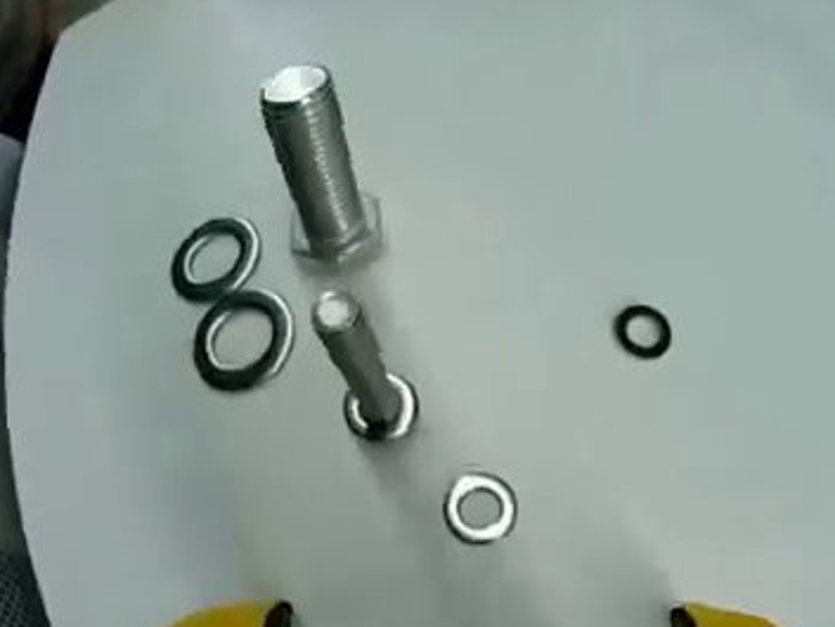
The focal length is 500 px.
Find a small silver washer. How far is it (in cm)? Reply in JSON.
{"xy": [474, 483], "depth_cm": 13.5}
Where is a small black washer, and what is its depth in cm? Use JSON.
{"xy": [630, 313], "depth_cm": 15.3}
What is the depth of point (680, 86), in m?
0.200
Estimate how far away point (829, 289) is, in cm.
15.7
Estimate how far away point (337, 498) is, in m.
0.134
